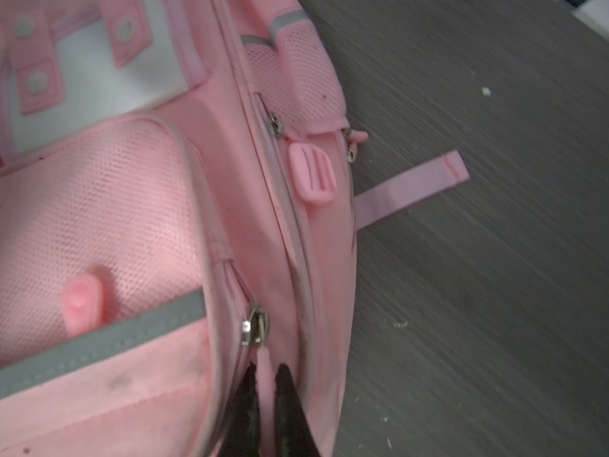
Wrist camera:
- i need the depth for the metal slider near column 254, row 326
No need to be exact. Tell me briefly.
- Roughly 8 cm.
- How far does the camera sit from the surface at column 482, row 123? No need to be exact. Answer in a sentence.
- I'd estimate 25 cm.
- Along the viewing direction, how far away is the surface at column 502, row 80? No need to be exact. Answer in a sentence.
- That's 25 cm.
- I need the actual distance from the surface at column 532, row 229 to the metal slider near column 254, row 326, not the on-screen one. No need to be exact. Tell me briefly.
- Approximately 26 cm.
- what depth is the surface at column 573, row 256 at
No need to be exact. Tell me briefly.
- 24 cm or so.
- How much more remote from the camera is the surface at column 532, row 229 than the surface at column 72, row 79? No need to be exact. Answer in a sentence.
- It's 13 cm farther away.
